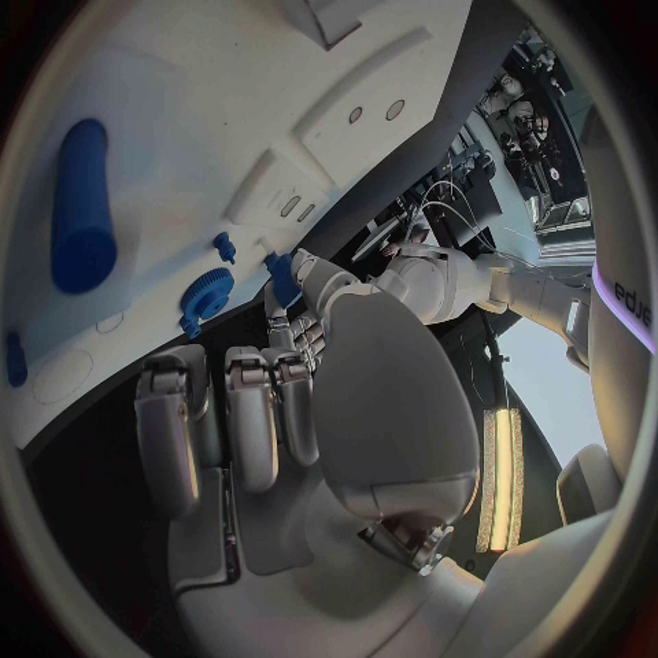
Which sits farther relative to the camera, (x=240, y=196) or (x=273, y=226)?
(x=273, y=226)

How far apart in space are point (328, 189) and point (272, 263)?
0.331 ft

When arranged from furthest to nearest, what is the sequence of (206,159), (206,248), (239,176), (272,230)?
(272,230), (206,248), (239,176), (206,159)

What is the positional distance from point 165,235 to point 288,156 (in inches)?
3.54

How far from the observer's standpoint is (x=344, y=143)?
0.391 ft

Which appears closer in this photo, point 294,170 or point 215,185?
point 215,185

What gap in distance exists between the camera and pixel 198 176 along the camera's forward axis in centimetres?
7.0

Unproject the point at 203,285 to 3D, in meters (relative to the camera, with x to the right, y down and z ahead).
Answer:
(-0.111, -0.031, 0.148)

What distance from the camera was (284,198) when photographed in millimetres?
136

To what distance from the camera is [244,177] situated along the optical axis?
97 mm

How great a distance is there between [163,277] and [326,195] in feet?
0.59

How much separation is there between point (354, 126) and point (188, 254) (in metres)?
0.14

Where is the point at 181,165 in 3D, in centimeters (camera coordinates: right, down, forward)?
(-6.5, -6.0, 5.7)

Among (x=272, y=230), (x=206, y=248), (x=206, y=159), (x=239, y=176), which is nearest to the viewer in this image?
(x=206, y=159)

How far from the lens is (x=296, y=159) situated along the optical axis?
11.4 centimetres

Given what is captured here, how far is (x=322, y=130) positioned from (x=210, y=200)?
0.08 meters

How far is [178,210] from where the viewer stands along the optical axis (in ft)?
0.25

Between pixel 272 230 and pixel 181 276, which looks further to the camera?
pixel 272 230

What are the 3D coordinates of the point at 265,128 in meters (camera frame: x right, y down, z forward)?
(-0.032, -0.087, 0.075)

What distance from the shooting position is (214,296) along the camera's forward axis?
0.537 ft

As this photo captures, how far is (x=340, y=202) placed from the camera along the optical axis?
0.26 metres

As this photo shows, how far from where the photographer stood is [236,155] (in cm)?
7.8

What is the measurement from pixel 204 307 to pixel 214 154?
0.409 ft
